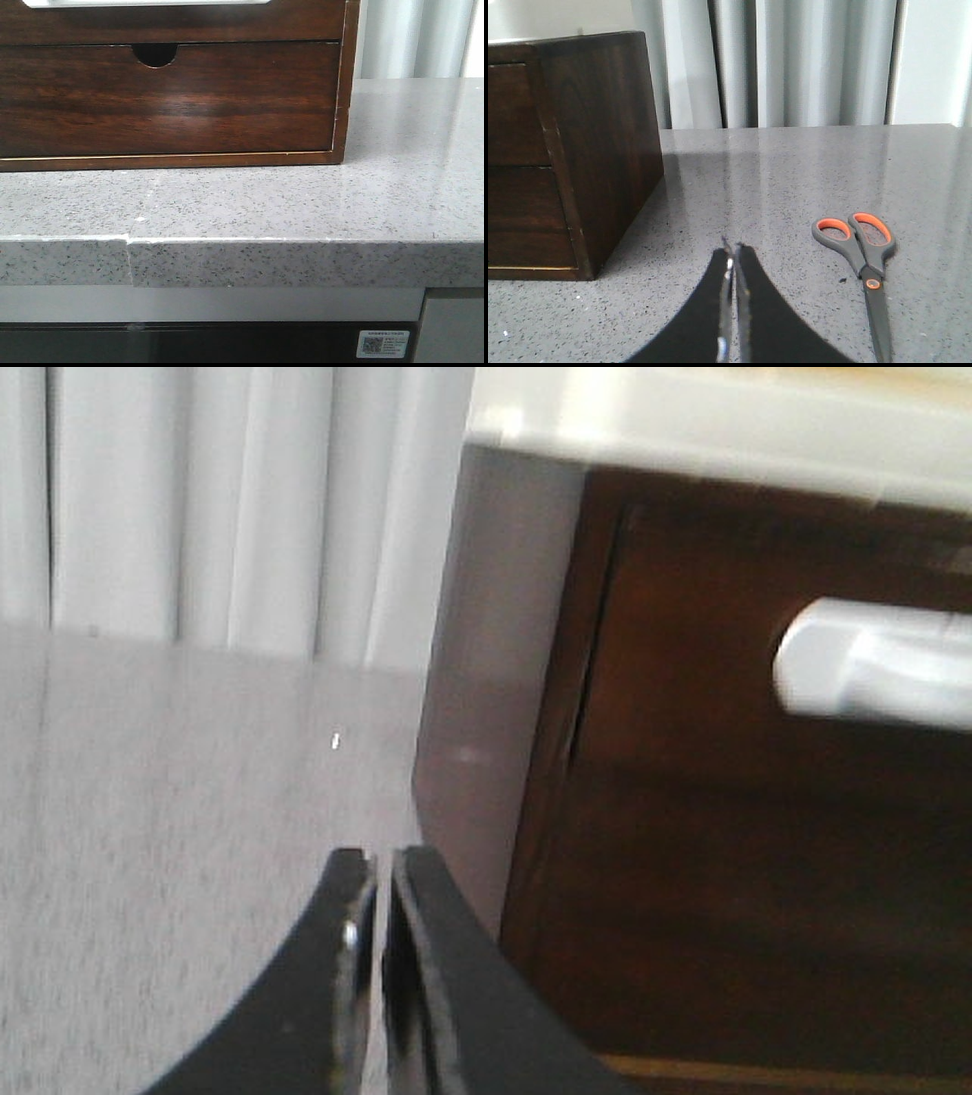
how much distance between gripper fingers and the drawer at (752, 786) around 8.3 inches
